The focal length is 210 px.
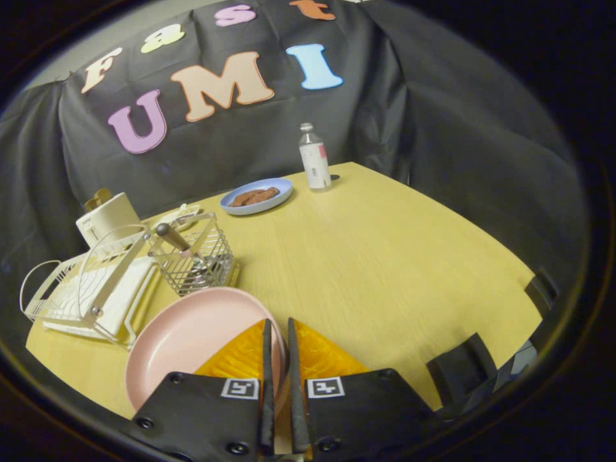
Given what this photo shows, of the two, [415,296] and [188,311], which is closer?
[188,311]

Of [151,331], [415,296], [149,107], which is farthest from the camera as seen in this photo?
[149,107]

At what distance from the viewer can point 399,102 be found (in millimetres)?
706

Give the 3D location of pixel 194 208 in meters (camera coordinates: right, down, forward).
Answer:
(-0.364, -0.089, 0.615)

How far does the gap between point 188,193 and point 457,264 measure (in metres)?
0.964

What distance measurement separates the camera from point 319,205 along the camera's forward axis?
19.27 inches

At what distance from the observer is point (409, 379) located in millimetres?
138

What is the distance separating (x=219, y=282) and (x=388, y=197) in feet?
1.286

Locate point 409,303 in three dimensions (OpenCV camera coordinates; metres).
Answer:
(0.126, 0.097, 0.222)

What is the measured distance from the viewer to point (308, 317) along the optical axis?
0.238m

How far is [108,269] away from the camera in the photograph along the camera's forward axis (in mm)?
342

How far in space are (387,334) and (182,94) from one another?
3.428 feet

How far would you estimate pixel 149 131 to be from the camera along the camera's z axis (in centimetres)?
61.9

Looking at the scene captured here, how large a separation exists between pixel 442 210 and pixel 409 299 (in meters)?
0.241

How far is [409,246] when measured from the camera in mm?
307

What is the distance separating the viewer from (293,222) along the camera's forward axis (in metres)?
0.439

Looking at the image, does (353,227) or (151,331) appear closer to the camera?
(151,331)

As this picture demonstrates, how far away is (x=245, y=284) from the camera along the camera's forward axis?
30.7 cm

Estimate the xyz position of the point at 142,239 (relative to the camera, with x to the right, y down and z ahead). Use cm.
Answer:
(-31.4, 1.5, 31.7)

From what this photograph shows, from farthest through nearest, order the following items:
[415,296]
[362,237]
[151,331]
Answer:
[362,237], [415,296], [151,331]

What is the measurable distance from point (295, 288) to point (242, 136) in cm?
72.7

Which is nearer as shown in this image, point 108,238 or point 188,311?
point 188,311

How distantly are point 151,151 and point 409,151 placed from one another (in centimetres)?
114.1
